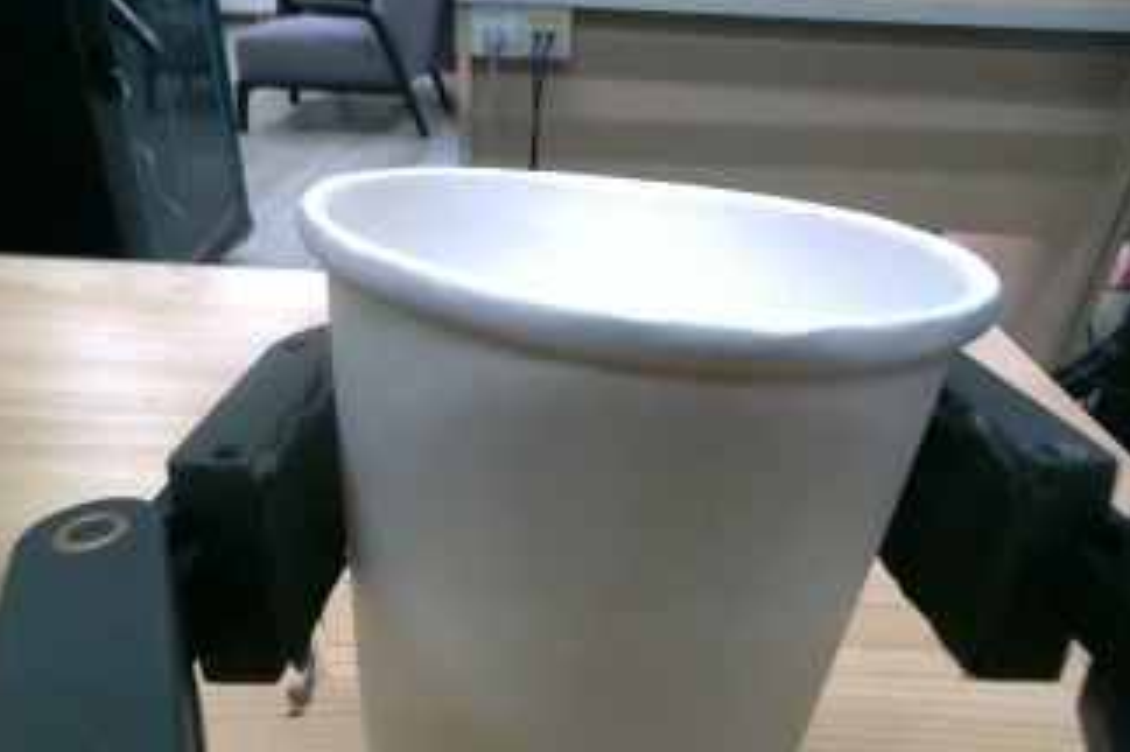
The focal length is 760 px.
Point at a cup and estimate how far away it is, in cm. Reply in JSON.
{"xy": [641, 358], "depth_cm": 5.1}
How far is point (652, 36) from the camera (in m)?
1.282
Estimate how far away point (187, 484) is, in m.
0.066
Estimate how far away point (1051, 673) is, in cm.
7.1
